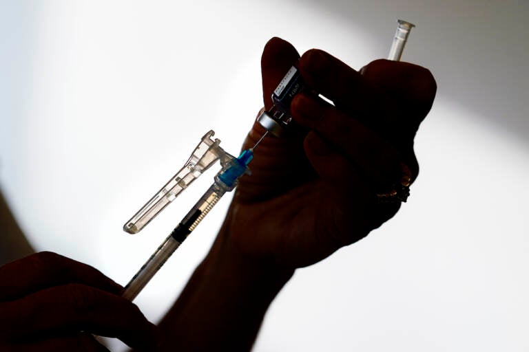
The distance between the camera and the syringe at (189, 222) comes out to 39.3 centimeters.
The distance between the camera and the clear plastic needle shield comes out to 37.4 centimeters.
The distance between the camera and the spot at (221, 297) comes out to 42.1 centimeters.
